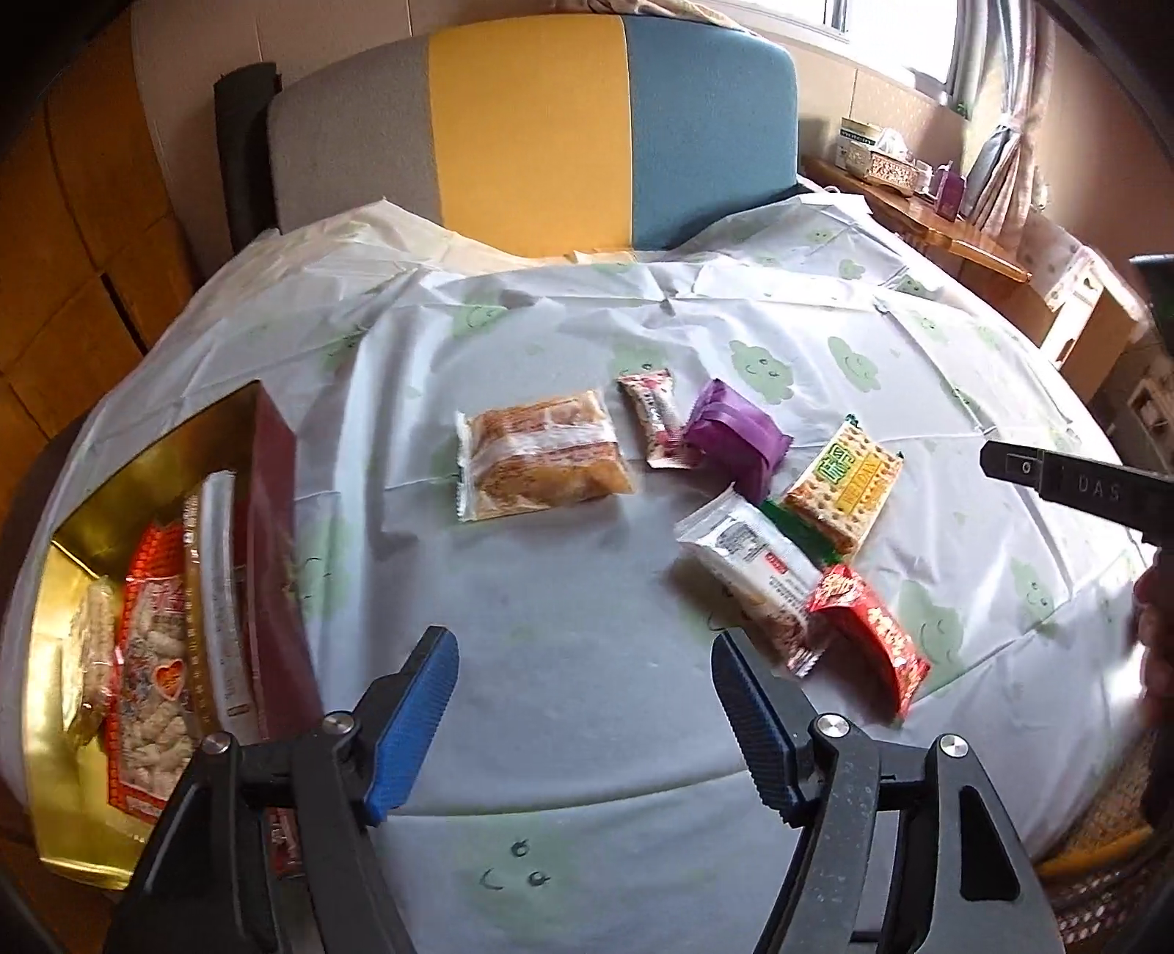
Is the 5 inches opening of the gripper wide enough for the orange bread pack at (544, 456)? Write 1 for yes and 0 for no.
1

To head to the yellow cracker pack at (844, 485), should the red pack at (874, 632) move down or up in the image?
up

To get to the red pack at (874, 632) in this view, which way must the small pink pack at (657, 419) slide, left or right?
right

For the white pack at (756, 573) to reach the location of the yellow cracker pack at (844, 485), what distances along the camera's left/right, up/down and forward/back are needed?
2.6 inches right, then 1.7 inches up, then 1.1 inches forward

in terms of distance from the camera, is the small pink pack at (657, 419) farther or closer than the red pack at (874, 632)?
farther

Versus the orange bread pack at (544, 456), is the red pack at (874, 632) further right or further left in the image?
right

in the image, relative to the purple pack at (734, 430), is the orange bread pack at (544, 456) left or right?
left

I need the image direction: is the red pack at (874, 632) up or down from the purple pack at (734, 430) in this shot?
down

